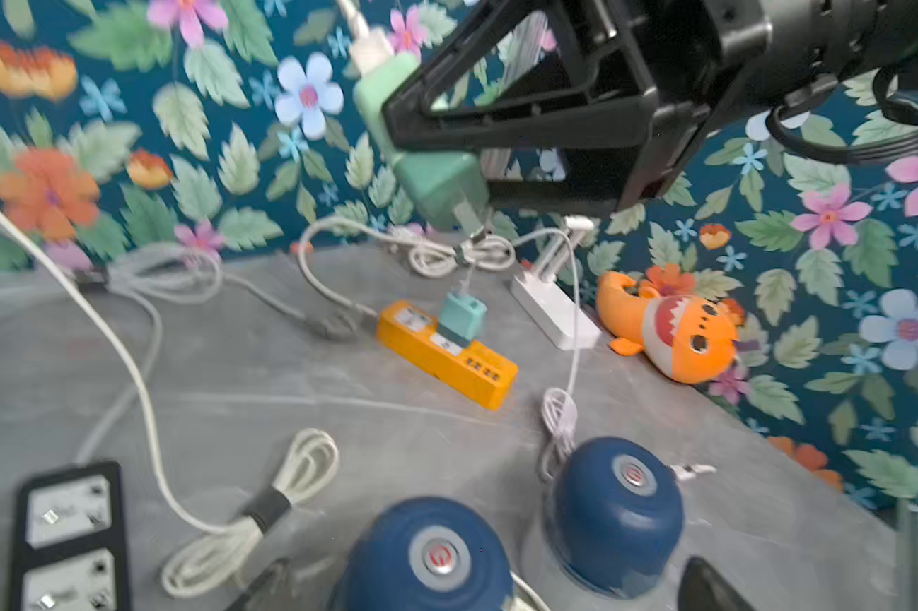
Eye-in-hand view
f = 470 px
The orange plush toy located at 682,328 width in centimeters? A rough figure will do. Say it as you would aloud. Nine centimetres.
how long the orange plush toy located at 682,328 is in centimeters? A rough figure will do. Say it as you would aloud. Nineteen centimetres.
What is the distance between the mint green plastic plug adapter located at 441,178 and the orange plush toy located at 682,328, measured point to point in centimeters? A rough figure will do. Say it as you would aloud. Fifty-four centimetres.
